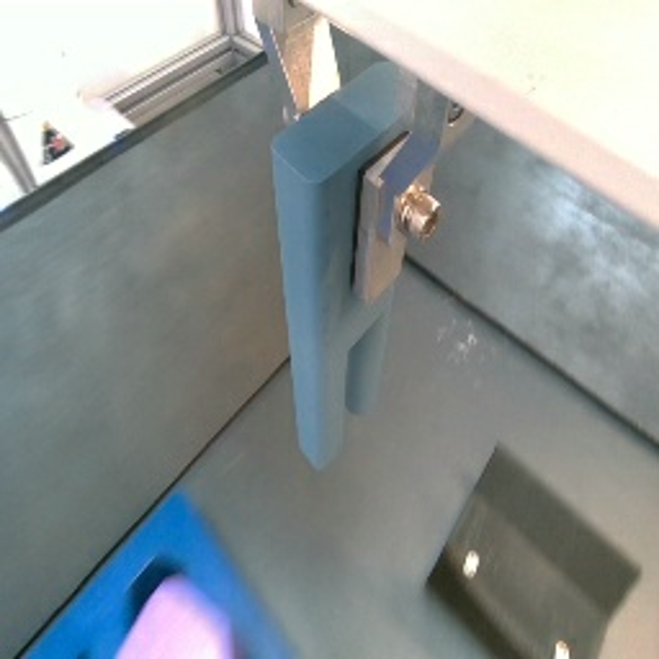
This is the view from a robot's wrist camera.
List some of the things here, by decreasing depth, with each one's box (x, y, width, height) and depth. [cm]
- blue plastic board: [26, 492, 270, 167]; 27.9 cm
- purple block: [116, 577, 118, 82]; 18.8 cm

